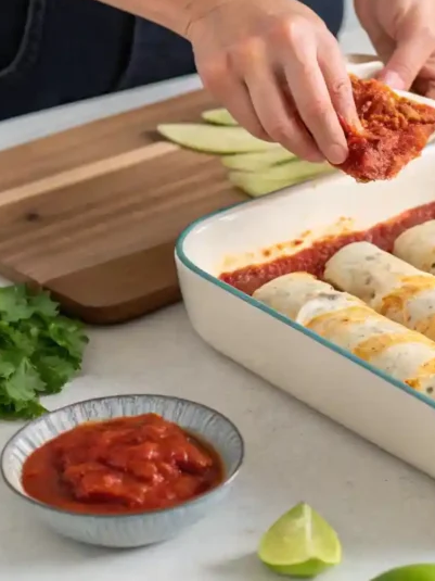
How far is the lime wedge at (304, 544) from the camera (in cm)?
130.9
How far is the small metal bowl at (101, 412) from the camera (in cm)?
134.0
